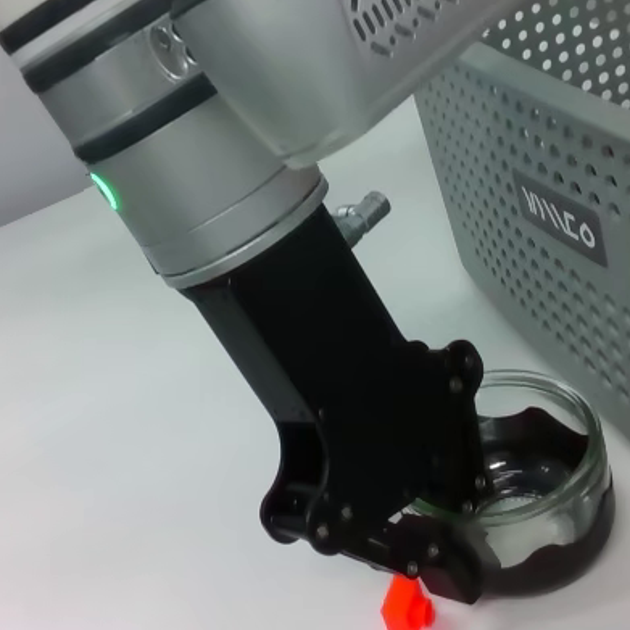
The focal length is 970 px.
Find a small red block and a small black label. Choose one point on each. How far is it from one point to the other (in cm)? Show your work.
Small red block: at (406, 605), depth ~ 33.4 cm
Small black label: at (564, 218), depth ~ 33.3 cm
Offset across the image ~ 14.2 cm
Depth offset = 33.4 - 33.3 = 0.1 cm
Distance = sqrt(offset across the image**2 + depth offset**2) = sqrt(14.2**2 + 0.1**2) = 14.2 cm
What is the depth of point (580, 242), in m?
0.331
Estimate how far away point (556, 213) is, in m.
0.338
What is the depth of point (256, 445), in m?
0.448
